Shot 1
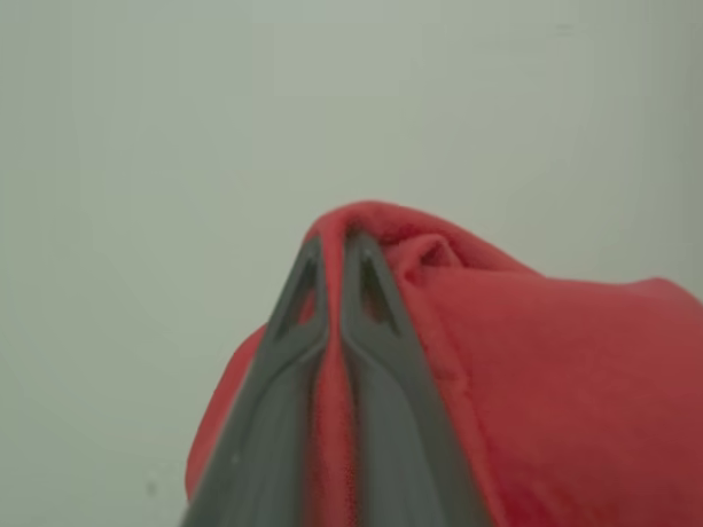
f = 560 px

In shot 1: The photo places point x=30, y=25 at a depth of 37 cm.
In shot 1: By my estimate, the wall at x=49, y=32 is 37 cm from the camera.
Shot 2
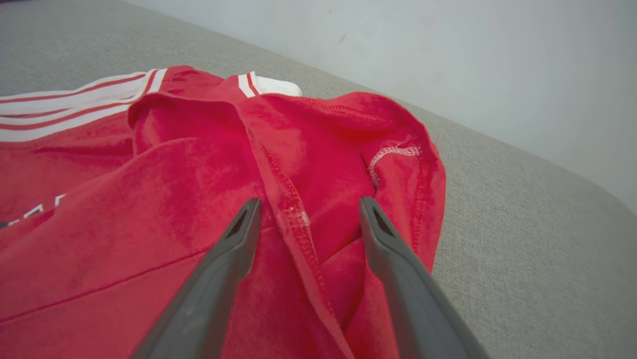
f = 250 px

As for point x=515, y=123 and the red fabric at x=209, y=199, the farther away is point x=515, y=123.
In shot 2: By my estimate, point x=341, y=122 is 17 cm from the camera.
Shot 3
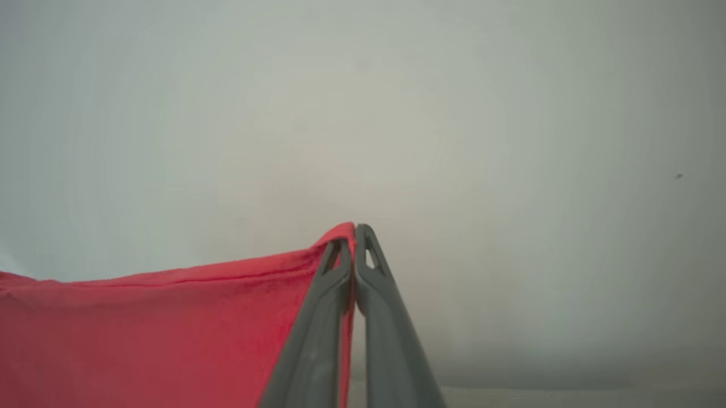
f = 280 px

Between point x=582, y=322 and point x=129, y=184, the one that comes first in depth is point x=582, y=322.
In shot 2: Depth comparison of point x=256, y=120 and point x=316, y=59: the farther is point x=316, y=59.
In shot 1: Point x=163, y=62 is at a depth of 40 cm.
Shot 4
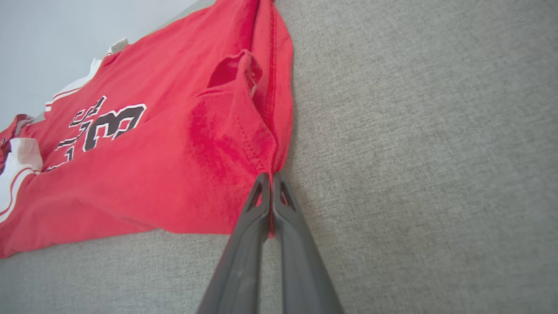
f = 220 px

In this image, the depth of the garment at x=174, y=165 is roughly 13 cm.
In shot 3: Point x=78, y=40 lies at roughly 39 cm from the camera.
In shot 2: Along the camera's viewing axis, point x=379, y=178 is 16 cm out.
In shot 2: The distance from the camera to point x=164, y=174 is 12 cm.
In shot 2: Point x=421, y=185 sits 15 cm from the camera.
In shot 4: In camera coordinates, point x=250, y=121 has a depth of 12 cm.
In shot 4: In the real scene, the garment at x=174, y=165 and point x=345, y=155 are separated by 10 cm, point to point.
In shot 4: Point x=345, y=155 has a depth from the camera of 11 cm.
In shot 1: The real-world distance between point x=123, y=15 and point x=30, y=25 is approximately 7 cm.
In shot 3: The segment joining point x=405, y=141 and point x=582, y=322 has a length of 33 cm.
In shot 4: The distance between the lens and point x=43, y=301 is 17 cm.
